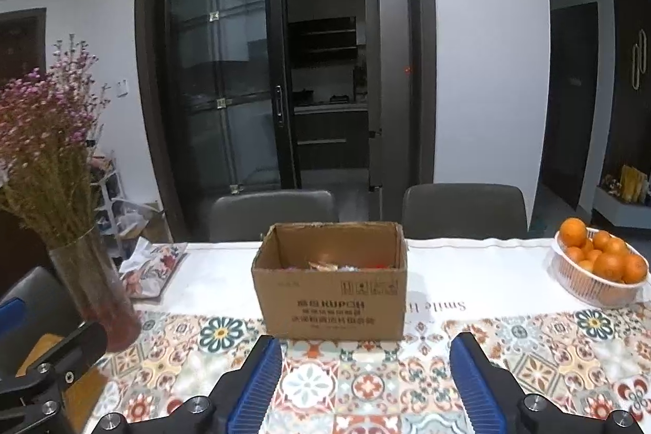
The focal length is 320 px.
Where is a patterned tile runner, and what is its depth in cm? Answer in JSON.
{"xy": [370, 398], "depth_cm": 43.9}
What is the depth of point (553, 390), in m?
0.42
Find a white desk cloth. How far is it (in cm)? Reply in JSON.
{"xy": [491, 261], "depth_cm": 72.7}
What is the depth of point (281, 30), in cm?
126.0
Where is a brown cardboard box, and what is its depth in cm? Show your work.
Position in the image: (331, 290)
Opposite edges: (253, 281), (406, 281)
Size in pixels = 406 − 253 = 153 px
Actual size ≈ 22.9 cm
Depth = focal length × actual size ÷ size in pixels = 320 × 22.9 ÷ 153 = 47.9 cm
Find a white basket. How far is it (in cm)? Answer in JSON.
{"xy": [588, 287], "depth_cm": 55.7}
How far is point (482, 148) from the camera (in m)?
1.48
